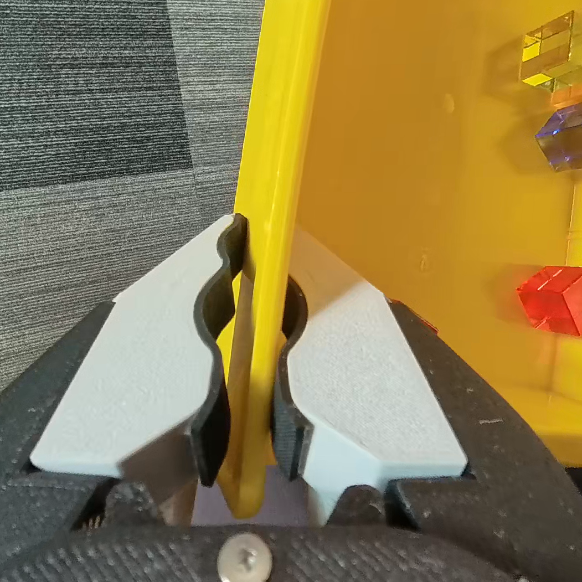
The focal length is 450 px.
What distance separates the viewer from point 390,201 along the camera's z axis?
207 millimetres

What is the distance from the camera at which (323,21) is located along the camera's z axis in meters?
0.10

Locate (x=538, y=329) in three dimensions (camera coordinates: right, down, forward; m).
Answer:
(0.126, 0.017, 0.246)

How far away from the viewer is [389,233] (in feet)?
0.68

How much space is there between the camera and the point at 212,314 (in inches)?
3.82

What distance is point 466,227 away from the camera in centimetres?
22.5

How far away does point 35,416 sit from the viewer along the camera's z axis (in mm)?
69

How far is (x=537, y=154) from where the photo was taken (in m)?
0.24

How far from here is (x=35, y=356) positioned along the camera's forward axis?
0.87 metres

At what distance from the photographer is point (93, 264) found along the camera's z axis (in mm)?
898
